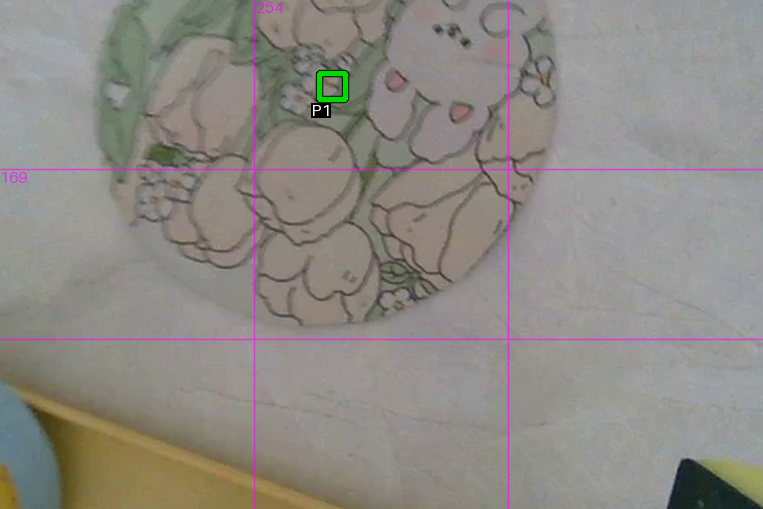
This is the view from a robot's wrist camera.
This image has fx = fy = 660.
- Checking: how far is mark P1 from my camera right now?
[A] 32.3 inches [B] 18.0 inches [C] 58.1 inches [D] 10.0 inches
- D
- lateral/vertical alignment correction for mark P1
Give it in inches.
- left 0.1 inches, up 0.6 inches
